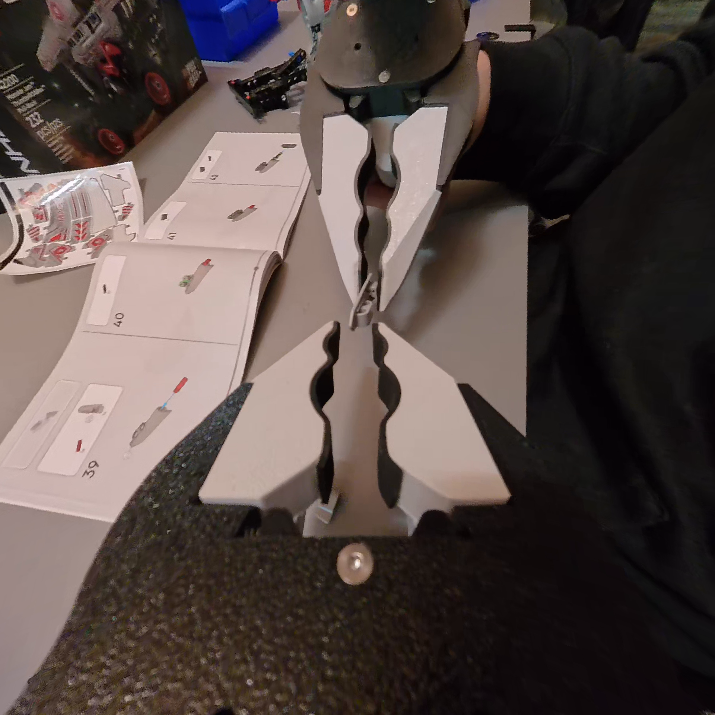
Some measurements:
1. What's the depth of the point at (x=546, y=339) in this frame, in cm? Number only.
22.5
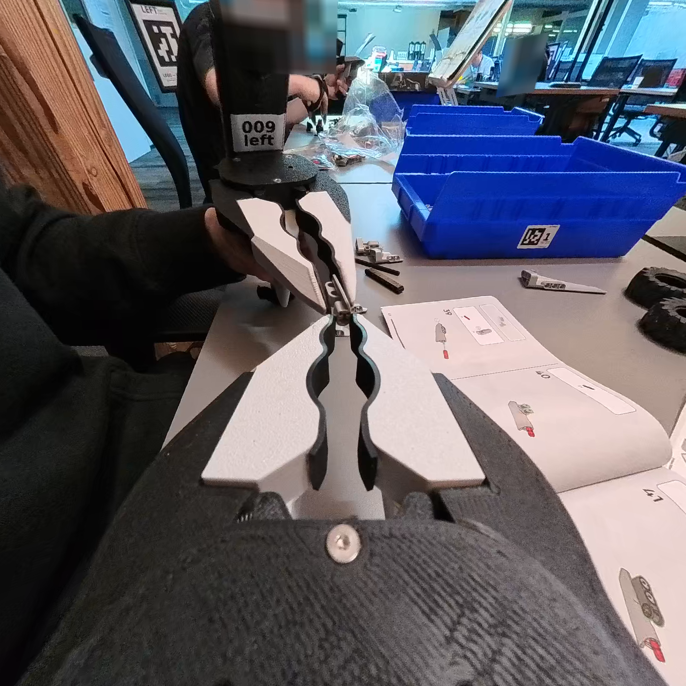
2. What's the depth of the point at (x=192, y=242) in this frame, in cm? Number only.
27.9
